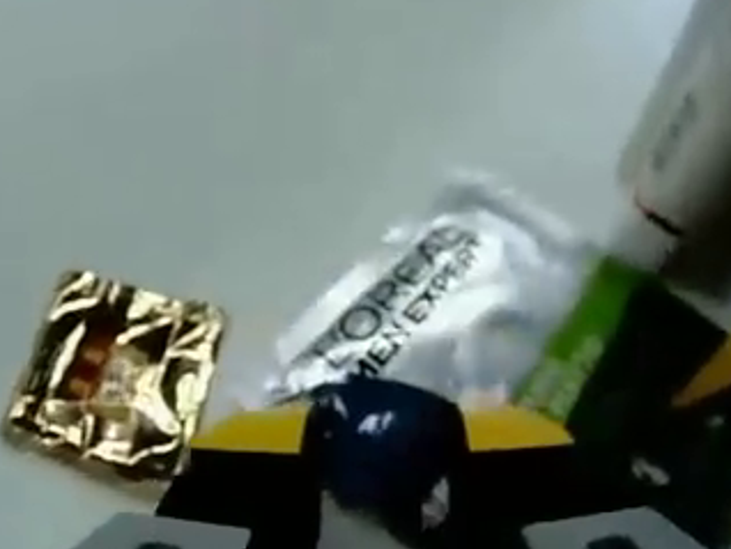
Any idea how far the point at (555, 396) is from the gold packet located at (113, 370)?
132 mm

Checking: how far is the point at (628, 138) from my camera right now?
202 mm

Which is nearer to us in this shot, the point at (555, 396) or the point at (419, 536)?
the point at (419, 536)

